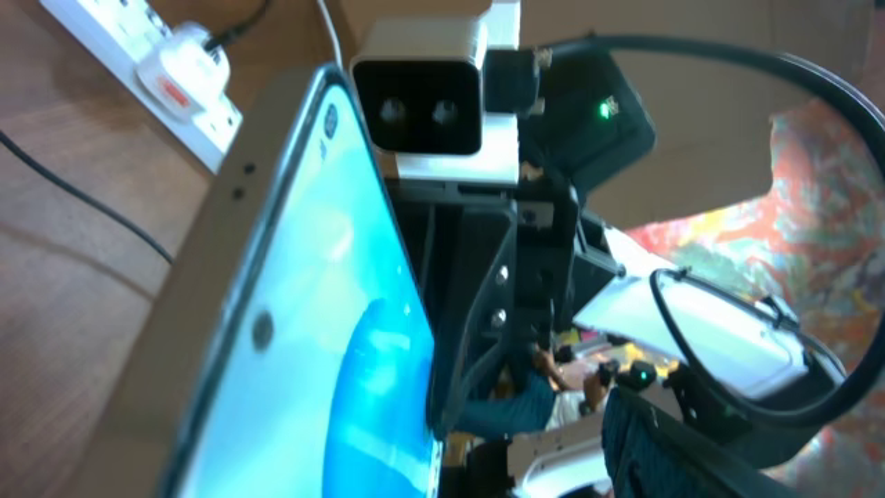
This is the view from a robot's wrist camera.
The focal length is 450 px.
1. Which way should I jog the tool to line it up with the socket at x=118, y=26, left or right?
left
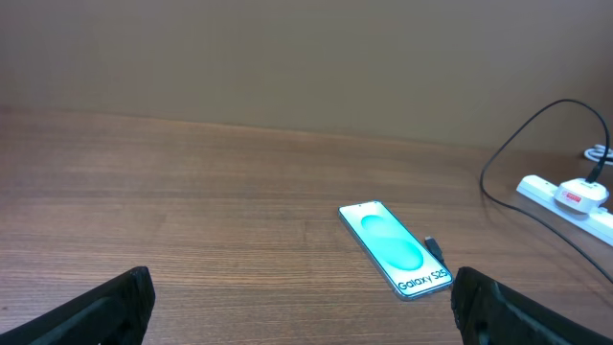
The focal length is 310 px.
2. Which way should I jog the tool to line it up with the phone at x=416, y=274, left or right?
right
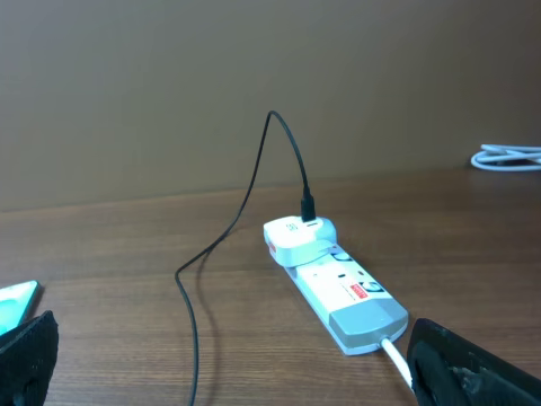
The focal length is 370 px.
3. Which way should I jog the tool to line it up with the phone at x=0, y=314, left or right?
left
